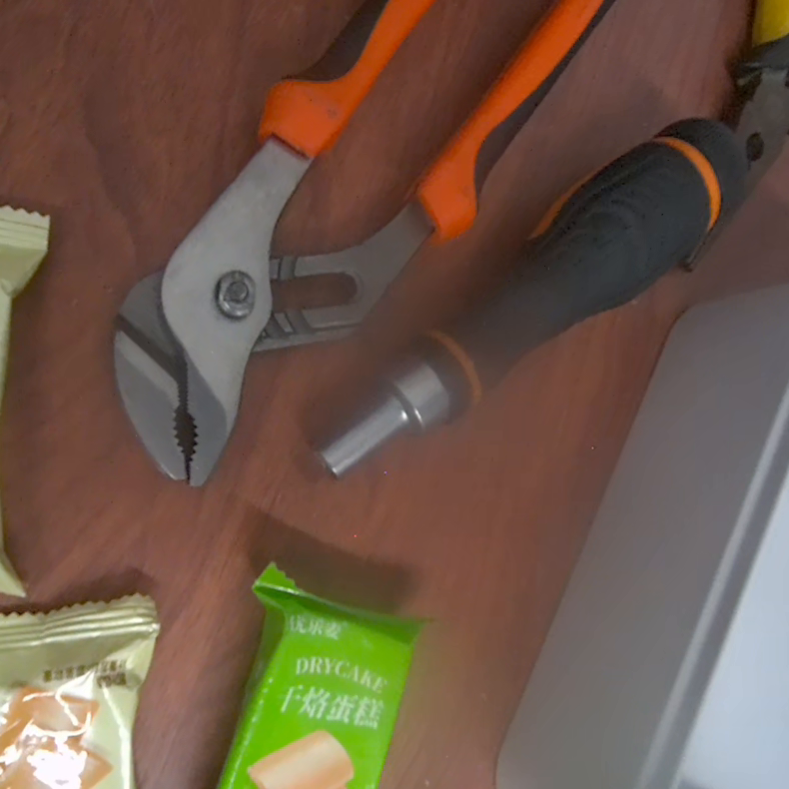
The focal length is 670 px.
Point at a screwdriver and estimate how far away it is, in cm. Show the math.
Position in the image: (628, 227)
Endpoints: (376, 393), (745, 150)
Size in the image = √((745 - 376)² + (393 - 150)²) = 442 px
Real size ≈ 13.1 cm
Depth = focal length × real size / size in the image = 670 × 13.1 / 442 = 19.9 cm
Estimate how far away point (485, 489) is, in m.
0.208
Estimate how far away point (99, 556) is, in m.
0.171
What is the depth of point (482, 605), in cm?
20.8
